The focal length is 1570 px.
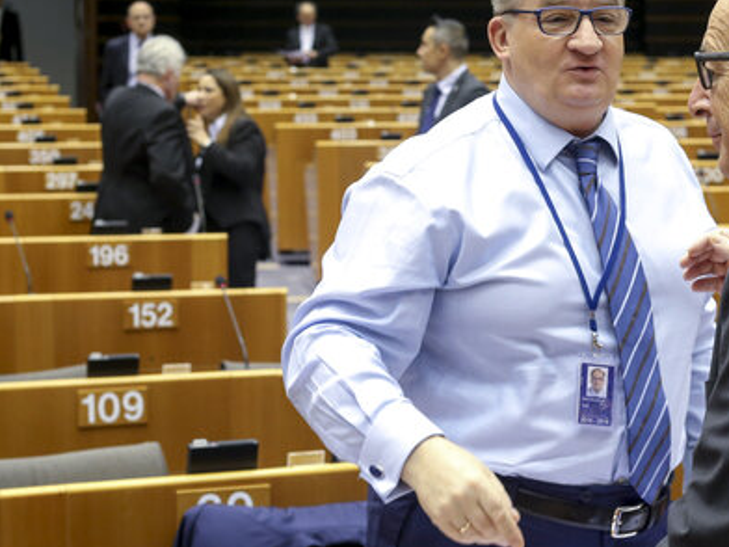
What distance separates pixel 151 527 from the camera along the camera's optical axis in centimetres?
305

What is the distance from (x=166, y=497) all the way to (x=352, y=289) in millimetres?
1404

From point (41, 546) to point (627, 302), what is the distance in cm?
156

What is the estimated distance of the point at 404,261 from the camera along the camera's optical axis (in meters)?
1.75

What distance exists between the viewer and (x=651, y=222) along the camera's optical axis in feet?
6.24

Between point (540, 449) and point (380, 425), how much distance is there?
0.84ft

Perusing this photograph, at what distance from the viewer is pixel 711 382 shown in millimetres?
1343

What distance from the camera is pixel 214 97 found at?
653 cm

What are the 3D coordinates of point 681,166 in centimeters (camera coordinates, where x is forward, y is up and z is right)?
(199, 14, 41)

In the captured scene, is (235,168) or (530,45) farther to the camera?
(235,168)

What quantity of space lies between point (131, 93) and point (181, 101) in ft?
2.38

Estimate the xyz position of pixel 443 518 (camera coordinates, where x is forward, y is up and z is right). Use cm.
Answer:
(147, -23, 7)

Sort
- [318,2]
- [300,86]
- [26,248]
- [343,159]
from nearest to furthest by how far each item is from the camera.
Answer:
[26,248] → [343,159] → [300,86] → [318,2]

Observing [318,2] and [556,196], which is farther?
[318,2]

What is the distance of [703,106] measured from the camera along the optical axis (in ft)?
4.95

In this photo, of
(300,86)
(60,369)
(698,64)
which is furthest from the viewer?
(300,86)

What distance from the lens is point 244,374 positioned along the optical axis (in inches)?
162

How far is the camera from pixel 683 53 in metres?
19.8

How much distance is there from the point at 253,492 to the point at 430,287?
56.5 inches

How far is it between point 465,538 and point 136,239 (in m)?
4.65

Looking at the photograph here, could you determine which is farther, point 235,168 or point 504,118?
point 235,168

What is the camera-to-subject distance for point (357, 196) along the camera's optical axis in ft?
6.03

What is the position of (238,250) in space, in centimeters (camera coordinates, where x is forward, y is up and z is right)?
(665, 10, -52)
